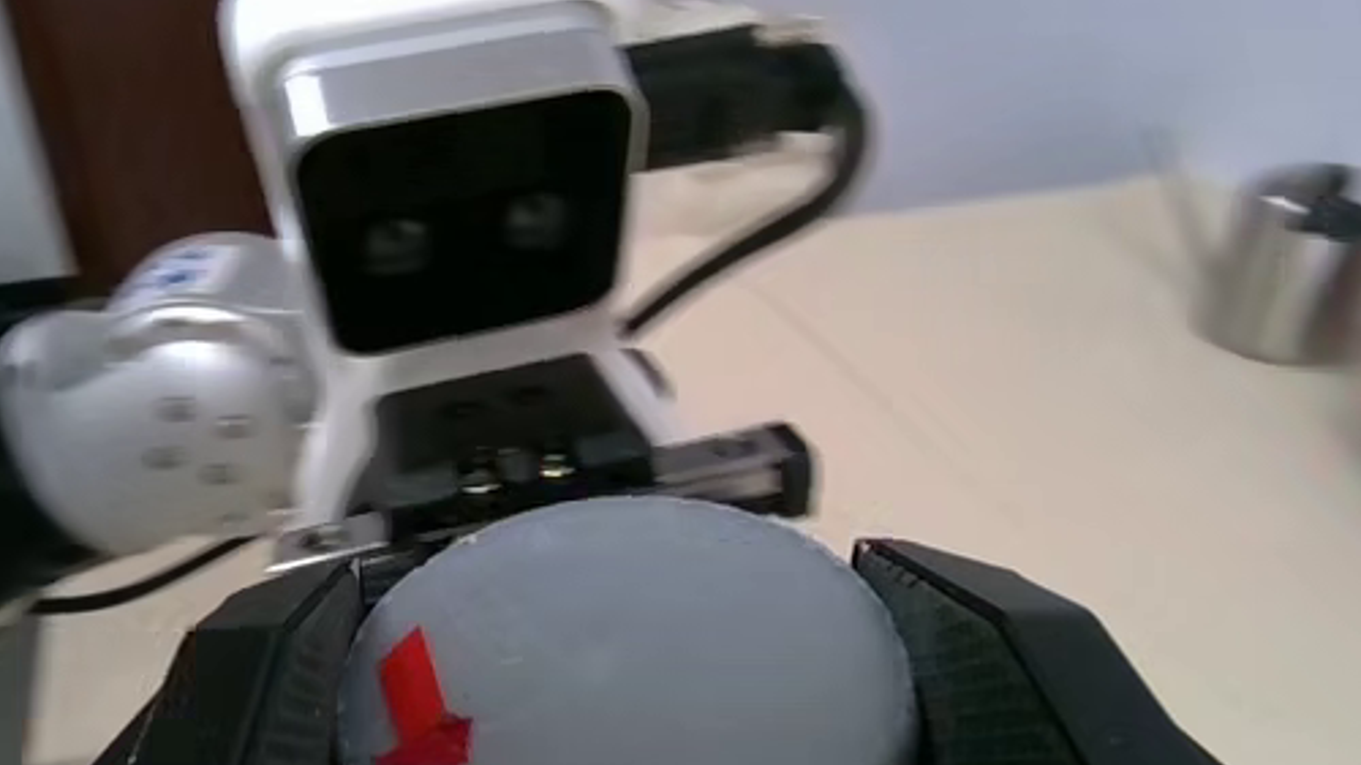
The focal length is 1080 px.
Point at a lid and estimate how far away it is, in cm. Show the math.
Pixel: (611, 717)
Opposite edges: (341, 736), (913, 736)
Size in the image = 913 - 341 = 572 px
Actual size ≈ 4.4 cm
Distance = focal length × actual size / size in the image = 1080 × 4.4 / 572 = 8.3 cm
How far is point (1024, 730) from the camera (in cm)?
7.0
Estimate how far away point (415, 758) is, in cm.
8.1
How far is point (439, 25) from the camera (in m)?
0.125
